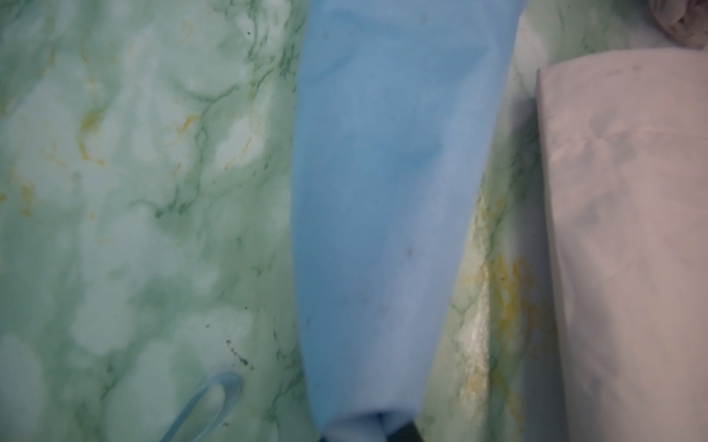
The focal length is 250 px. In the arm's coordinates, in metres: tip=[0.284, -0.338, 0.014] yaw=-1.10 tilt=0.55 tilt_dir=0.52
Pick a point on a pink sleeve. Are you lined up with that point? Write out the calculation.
Pink sleeve: pixel (632, 249)
Going straight down, the gripper lands at: (366, 345)
Error right in the picture ≈ 0.074 m
Error up in the picture ≈ 0.037 m
Picture right, in the arm's axes = (cos(yaw), sin(yaw)) = (cos(-1.10), sin(-1.10)) = (0.454, -0.891)
Picture up, in the arm's axes = (-sin(yaw), cos(yaw)) = (0.891, 0.454)
Move = error right * picture right + error up * picture up = 0.074 * (0.454, -0.891) + 0.037 * (0.891, 0.454) = (0.067, -0.049) m
Goal = tip + move = (0.284, -0.338) + (0.067, -0.049) = (0.351, -0.387) m
Length of the move = sqrt(0.067^2 + (-0.049)^2) = 0.083 m
Lined up (within 0.02 m)? 0.083 >= 0.02, so no
